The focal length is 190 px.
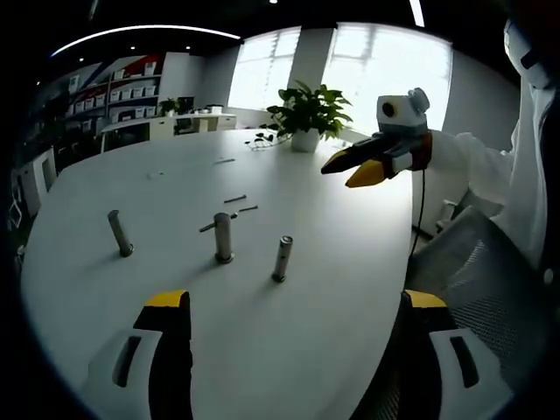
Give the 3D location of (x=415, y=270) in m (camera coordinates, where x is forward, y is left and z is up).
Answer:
(0.269, -0.223, -0.104)

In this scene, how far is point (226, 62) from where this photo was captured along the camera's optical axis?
10.411 ft

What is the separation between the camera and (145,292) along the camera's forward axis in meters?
0.15

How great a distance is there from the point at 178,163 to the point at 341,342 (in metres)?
0.61

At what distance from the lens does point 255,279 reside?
0.21 metres

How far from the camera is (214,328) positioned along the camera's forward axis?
0.15 metres

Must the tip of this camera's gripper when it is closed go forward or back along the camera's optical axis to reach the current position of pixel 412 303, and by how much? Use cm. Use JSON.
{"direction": "back", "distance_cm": 3.5}

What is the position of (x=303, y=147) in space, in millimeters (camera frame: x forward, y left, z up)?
(852, -56, 318)

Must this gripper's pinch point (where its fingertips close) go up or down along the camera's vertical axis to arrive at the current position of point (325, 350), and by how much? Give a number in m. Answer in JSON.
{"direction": "down", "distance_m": 0.080}

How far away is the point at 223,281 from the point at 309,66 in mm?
3091

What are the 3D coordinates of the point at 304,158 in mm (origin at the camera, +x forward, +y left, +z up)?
(756, -52, 230)

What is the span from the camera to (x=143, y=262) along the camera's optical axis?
181 millimetres

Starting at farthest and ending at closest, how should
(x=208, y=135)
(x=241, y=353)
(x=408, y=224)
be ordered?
(x=208, y=135) → (x=408, y=224) → (x=241, y=353)

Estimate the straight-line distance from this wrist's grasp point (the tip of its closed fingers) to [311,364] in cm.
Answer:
8.9

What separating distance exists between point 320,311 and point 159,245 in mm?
235

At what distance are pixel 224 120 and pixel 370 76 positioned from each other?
2440mm

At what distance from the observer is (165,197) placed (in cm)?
31.9

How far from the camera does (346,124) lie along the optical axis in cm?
227.0

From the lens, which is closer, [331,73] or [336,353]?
[336,353]

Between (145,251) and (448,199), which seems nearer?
(145,251)

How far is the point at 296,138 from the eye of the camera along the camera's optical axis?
32.89 inches

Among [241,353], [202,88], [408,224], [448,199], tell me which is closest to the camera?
[241,353]

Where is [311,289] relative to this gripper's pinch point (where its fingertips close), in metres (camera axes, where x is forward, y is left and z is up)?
(0.100, -0.021, -0.036)

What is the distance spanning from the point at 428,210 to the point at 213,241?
2514 millimetres

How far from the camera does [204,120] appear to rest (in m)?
2.93

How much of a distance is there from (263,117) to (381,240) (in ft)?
11.01

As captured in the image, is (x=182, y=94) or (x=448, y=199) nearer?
(x=448, y=199)
